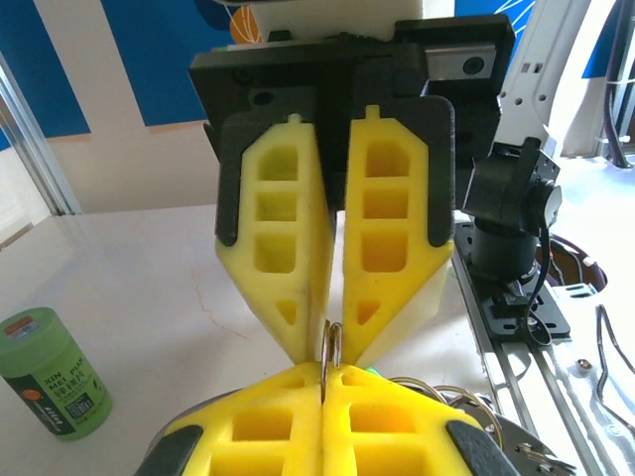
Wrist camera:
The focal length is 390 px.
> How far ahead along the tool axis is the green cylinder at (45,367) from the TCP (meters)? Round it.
0.15m
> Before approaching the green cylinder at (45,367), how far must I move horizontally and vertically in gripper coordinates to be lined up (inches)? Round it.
8in left, 5in down
